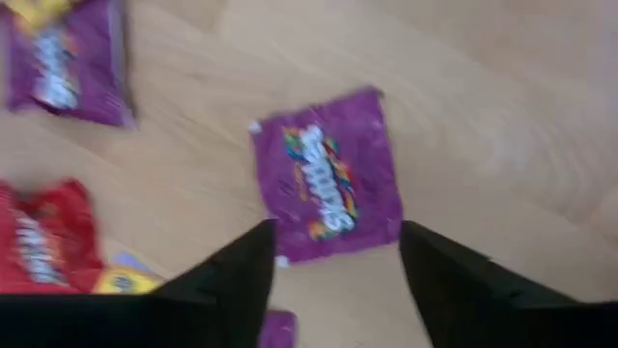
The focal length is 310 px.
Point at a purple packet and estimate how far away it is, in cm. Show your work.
Pixel: (328, 188)
Edges: (312, 104), (344, 252)
Size in the image = √((344 − 312)² + (252 − 104)²) = 151 px
Actual size ≈ 8.1 cm
Distance from the camera = focal length × actual size / size in the image = 310 × 8.1 / 151 = 16.6 cm
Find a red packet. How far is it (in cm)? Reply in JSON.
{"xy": [43, 241], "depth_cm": 18.8}
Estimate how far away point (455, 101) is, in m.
0.156
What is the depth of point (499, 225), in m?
0.165
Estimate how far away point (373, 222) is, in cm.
16.5
